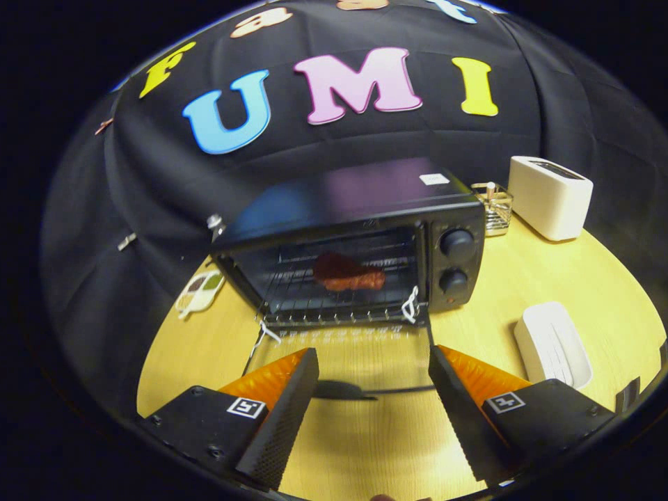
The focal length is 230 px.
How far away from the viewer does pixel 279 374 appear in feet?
0.351

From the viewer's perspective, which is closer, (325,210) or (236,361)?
(325,210)

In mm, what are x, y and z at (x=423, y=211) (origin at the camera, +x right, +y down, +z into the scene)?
(82, -43, 197)

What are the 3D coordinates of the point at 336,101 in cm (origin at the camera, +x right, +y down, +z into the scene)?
(-1.6, -51.1, 54.6)

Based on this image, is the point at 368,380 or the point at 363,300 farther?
the point at 363,300

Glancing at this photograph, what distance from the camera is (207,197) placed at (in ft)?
2.396

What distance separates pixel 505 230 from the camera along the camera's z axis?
38.7cm

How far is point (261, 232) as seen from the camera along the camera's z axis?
247 mm

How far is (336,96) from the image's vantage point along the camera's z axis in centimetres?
53.3

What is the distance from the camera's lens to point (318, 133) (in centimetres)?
61.6

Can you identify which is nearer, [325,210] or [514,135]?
[325,210]

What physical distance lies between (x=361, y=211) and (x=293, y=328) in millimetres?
225

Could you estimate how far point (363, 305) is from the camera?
301mm

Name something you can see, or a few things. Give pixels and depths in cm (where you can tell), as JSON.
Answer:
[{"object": "white ribbed dish", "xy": [552, 344], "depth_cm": 14.3}, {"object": "yellow wooden tabletop", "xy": [586, 278]}, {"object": "toaster oven", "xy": [363, 229], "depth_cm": 21.6}, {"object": "small wire holder", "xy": [494, 207]}, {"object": "wire rack", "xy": [335, 296]}, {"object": "pale palette-like tray", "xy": [200, 291], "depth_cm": 51.5}]

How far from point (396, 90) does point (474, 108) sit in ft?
0.920

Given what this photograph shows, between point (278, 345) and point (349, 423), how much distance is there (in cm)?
17.9

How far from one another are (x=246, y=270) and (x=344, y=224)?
176 mm

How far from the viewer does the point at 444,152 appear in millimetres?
621
